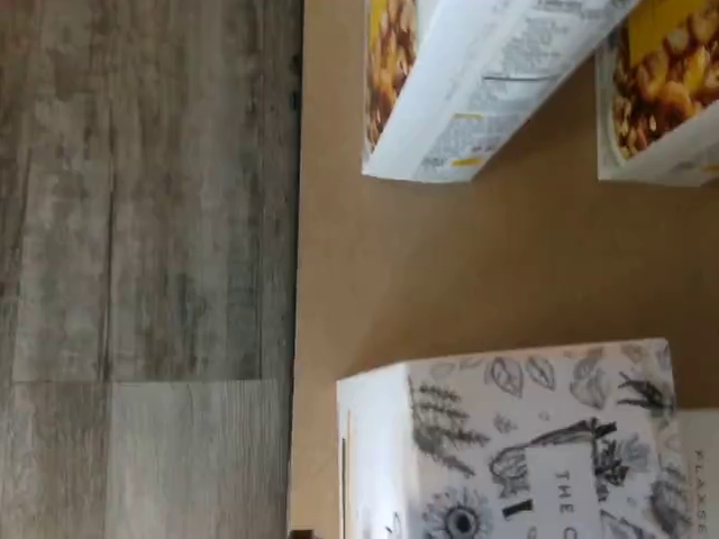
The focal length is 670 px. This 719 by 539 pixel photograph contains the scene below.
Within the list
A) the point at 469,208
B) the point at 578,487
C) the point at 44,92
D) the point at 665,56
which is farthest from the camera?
the point at 44,92

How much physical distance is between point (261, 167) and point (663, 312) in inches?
9.68

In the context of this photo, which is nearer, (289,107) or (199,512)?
(199,512)

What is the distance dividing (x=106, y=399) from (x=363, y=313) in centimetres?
16.0

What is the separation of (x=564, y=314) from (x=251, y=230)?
0.621 ft

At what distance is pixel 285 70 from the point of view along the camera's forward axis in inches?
17.04

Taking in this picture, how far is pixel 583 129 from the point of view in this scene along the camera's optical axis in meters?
0.37

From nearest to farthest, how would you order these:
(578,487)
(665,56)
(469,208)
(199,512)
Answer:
(578,487), (665,56), (469,208), (199,512)

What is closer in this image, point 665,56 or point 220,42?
point 665,56

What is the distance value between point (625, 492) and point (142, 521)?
301 mm

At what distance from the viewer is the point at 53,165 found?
40.1 centimetres

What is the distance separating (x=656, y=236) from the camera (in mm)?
366

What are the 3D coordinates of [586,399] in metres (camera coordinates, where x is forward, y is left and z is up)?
(0.152, -0.049, -0.026)

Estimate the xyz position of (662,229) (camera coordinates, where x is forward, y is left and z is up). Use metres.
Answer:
(0.368, -0.158, 0.028)

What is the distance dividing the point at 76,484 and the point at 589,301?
0.959 ft

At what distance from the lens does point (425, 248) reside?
1.136 feet

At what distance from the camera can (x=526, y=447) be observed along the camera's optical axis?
0.486 ft

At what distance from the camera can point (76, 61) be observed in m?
0.41

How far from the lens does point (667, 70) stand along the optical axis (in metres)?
0.30

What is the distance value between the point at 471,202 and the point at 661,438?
21.6cm

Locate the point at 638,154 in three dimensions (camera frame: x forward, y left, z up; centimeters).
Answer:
(32.9, -13.0, 6.1)

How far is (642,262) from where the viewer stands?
1.189ft

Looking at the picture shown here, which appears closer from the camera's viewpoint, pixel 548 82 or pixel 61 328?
pixel 548 82
